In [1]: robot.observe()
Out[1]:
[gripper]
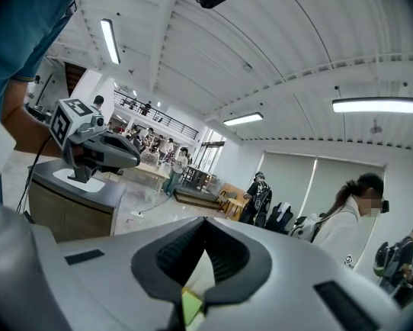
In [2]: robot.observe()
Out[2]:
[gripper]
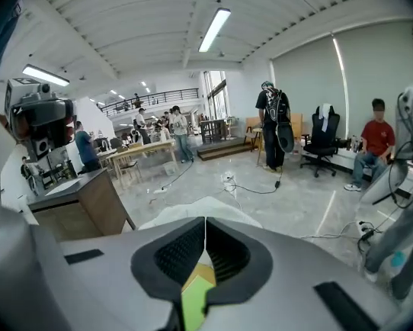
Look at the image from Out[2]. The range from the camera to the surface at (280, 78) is 2.04 metres.
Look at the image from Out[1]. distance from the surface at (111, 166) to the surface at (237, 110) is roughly 2.85 metres
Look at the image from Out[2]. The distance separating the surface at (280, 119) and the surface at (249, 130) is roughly 1.87 metres.
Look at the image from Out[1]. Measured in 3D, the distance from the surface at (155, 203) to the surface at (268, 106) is 3.08 metres.
